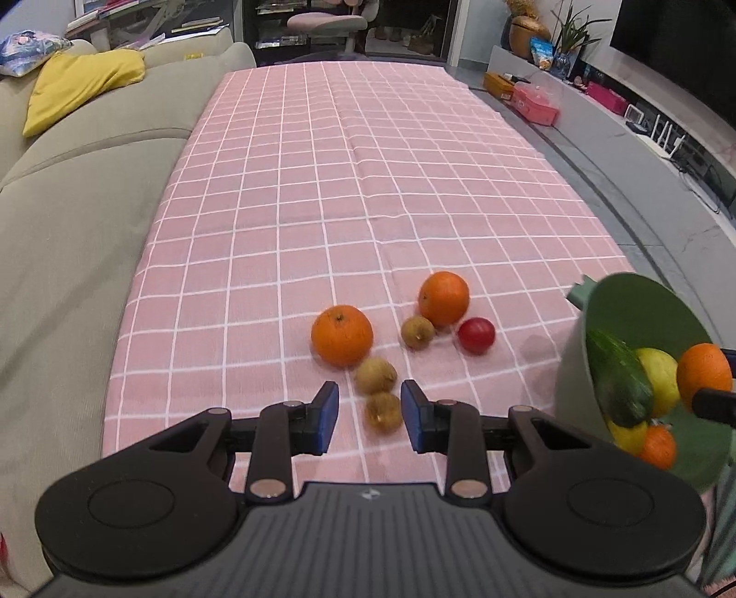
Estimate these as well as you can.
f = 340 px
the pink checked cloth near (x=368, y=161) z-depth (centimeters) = 44.1
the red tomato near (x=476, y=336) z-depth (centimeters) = 26.7
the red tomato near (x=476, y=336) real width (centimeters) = 3.1
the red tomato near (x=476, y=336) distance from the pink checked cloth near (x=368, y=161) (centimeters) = 29.5
